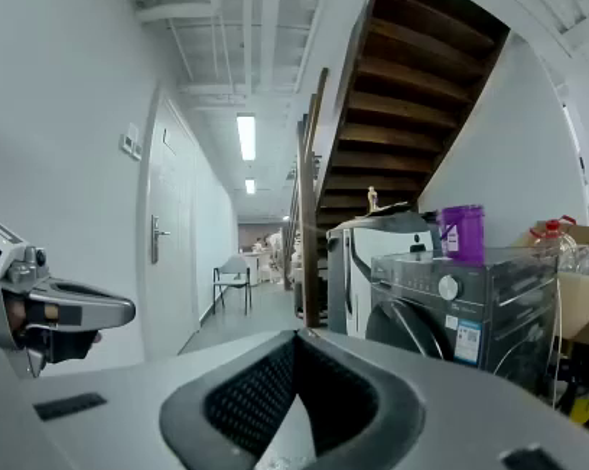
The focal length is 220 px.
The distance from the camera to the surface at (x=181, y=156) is 1.83 meters.
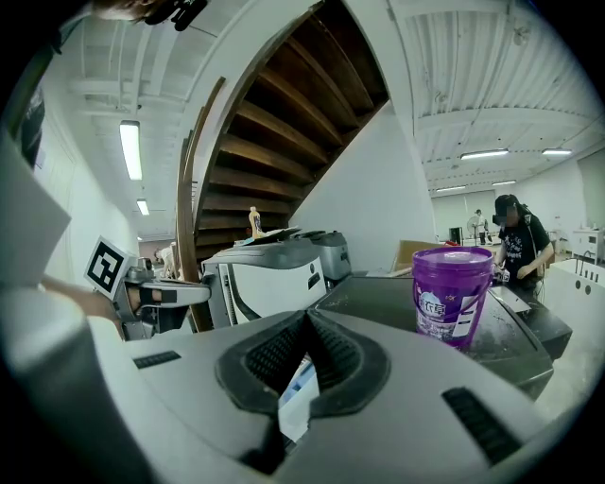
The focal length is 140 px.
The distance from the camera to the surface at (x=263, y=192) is 1.45 meters.
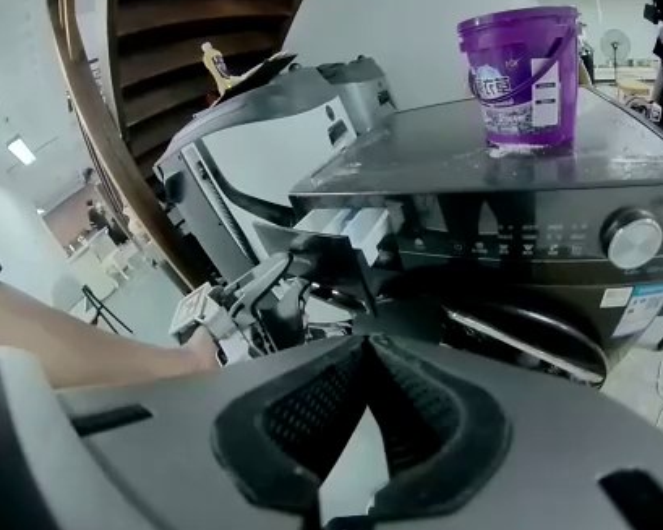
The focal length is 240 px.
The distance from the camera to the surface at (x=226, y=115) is 0.56 meters.
